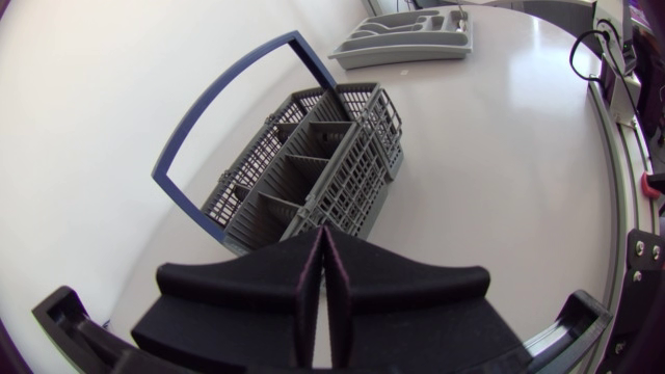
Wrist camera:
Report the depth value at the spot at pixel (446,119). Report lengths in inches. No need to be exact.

Around 12in.

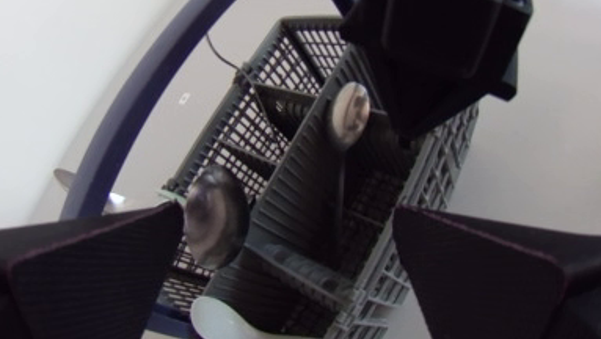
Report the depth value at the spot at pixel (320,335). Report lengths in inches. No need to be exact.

Around 10in.

